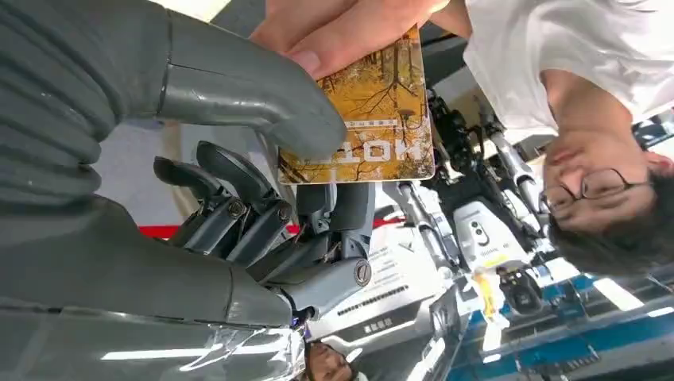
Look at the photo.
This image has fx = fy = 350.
1. Could you figure out which of the spot at (191, 140) and the spot at (433, 217) is farther away?
The spot at (433, 217).
2. closer one? the spot at (326, 334) / the spot at (430, 213)
The spot at (430, 213).
3. i need the depth for the spot at (102, 168)
Use m. Roughly is fine.
Approx. 2.0 meters.
4. depth from camera for the spot at (163, 128)
Use m. Roughly is fine.
Approx. 1.9 meters.
5. Find the distance between the spot at (502, 236) and the camera. Use m. Roughly is fine.
Approx. 1.7 meters.
